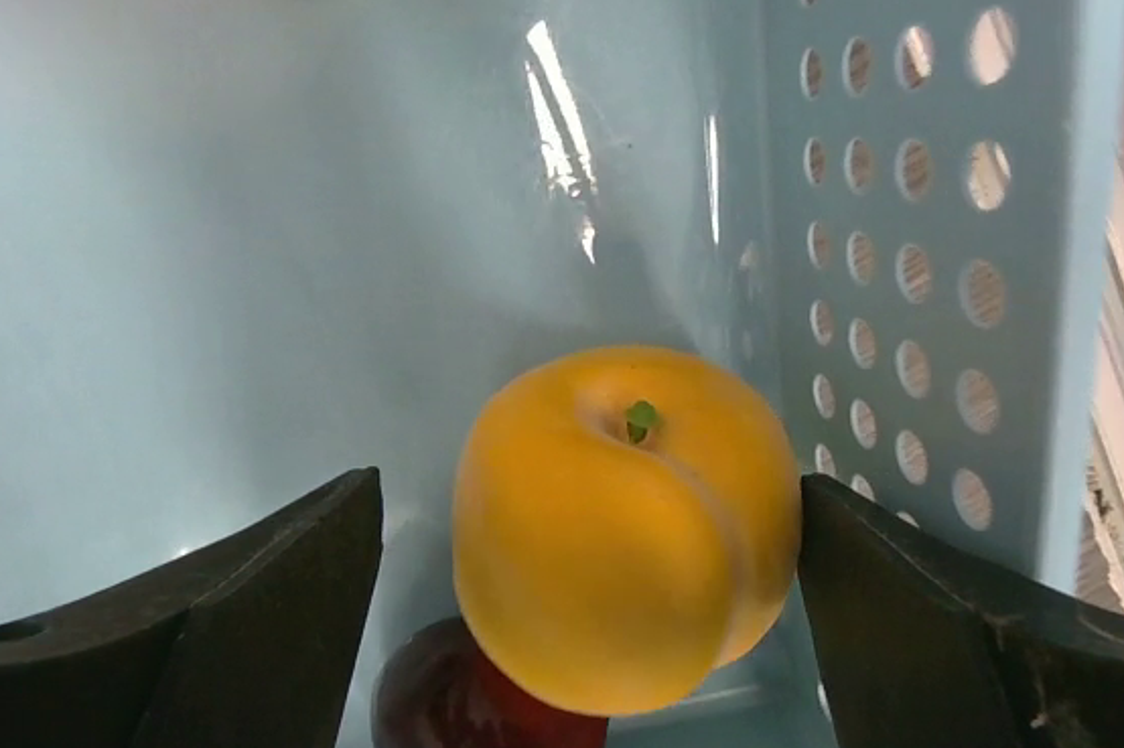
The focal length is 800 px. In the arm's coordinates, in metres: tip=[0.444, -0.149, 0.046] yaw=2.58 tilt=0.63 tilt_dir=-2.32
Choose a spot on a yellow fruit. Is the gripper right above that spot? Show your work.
Yellow fruit: pixel (621, 566)
Going straight down, the gripper lands at: (584, 489)
Offset right in the picture ≈ 0.001 m
Offset up in the picture ≈ 0.002 m
Picture right, in the arm's axes = (cos(yaw), sin(yaw)) = (cos(2.58), sin(2.58)) = (-0.846, 0.533)
Picture up, in the arm's axes = (-sin(yaw), cos(yaw)) = (-0.533, -0.846)
Move = offset right × picture right + offset up × picture up = 0.001 × (-0.846, 0.533) + 0.002 × (-0.533, -0.846) = (-0.002, -0.001) m
New position = tip + move = (0.444, -0.149) + (-0.002, -0.001) = (0.442, -0.150) m
Distance to move = √((-0.002)² + (-0.001)²) = 0.002 m
Lined up (within 0.02 m)? 0.002 < 0.02, so yes
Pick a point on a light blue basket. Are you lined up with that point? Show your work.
Light blue basket: pixel (319, 163)
Going straight down, the gripper lands at: (584, 489)
Offset right in the picture ≈ -0.047 m
Offset up in the picture ≈ 0.059 m
Picture right, in the arm's axes = (cos(yaw), sin(yaw)) = (cos(2.58), sin(2.58)) = (-0.846, 0.533)
Picture up, in the arm's axes = (-sin(yaw), cos(yaw)) = (-0.533, -0.846)
Move = offset right × picture right + offset up × picture up = -0.047 × (-0.846, 0.533) + 0.059 × (-0.533, -0.846) = (0.008, -0.075) m
New position = tip + move = (0.444, -0.149) + (0.008, -0.075) = (0.452, -0.224) m
Distance to move = √(0.008² + (-0.075)²) = 0.075 m
Lined up (within 0.02 m)? 0.075 ≥ 0.02, so no
